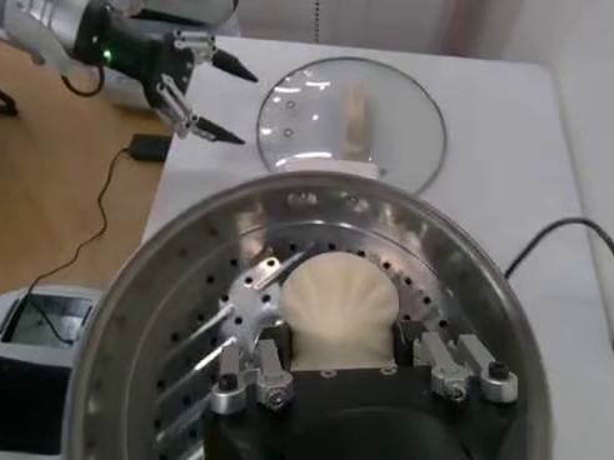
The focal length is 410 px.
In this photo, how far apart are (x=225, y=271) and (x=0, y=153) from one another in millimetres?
1561

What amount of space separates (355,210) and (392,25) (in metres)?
0.759

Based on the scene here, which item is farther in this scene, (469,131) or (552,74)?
(552,74)

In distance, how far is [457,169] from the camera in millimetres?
586

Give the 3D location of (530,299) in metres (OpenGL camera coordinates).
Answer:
(0.281, -0.087, -0.504)

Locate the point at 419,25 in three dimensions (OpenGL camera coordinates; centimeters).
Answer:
(25.8, 46.7, -93.7)

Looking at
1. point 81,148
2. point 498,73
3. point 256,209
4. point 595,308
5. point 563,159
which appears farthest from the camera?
point 81,148

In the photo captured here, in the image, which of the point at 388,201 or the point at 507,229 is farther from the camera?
the point at 507,229

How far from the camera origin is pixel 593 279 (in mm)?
517

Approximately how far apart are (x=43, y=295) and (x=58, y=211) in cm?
46.4

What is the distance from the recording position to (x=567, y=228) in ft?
1.798

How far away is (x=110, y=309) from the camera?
0.281 meters

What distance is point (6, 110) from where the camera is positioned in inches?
62.36

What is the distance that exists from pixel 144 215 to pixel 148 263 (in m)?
1.171

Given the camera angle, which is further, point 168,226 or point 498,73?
point 498,73

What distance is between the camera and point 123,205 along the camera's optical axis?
1.406m

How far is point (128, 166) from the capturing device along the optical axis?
1.478 m

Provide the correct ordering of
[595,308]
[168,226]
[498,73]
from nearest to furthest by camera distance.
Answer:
[168,226] < [595,308] < [498,73]

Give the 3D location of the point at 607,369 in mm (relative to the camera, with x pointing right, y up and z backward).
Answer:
(357, -166, -470)

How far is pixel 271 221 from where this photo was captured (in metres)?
0.370

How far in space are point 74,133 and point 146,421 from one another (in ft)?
5.014

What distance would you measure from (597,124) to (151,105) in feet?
1.900

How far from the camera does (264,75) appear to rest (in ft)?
2.174
